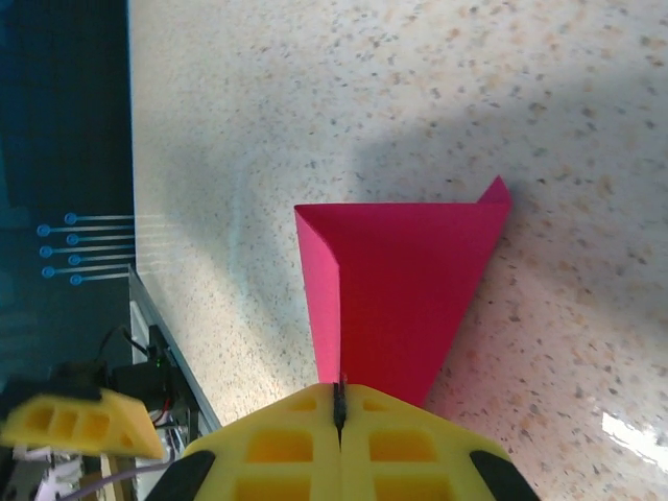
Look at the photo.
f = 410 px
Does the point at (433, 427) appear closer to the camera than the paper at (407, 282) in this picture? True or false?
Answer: True.
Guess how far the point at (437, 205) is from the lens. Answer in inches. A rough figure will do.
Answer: Estimated at 5 inches.
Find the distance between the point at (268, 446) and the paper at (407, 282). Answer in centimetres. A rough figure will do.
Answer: About 7 centimetres, straight-line.
